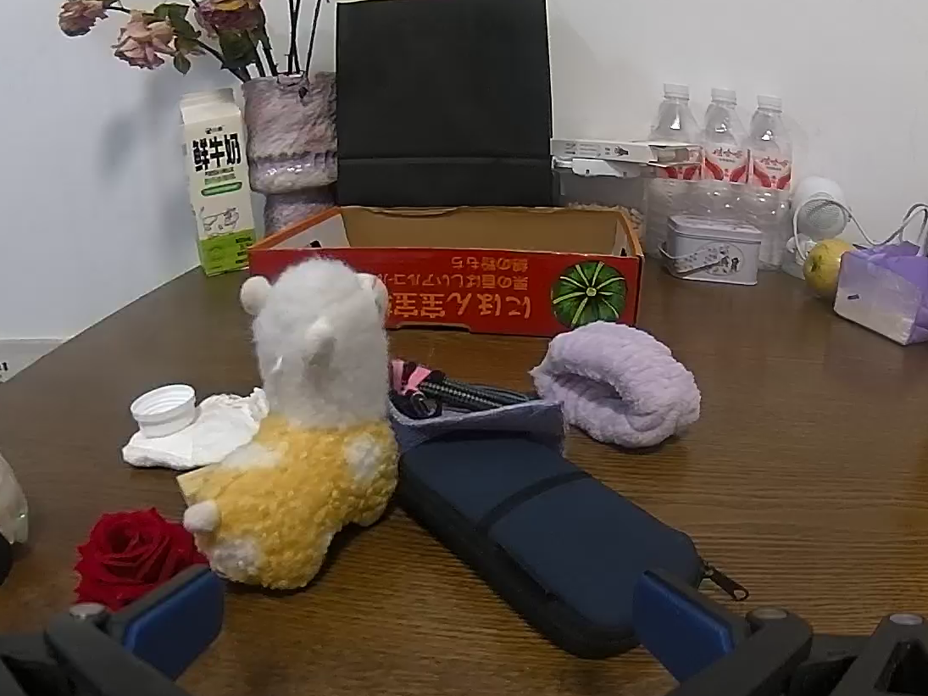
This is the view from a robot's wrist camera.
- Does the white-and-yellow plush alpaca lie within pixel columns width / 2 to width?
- No
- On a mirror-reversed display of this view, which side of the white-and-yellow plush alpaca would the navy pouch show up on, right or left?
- Left
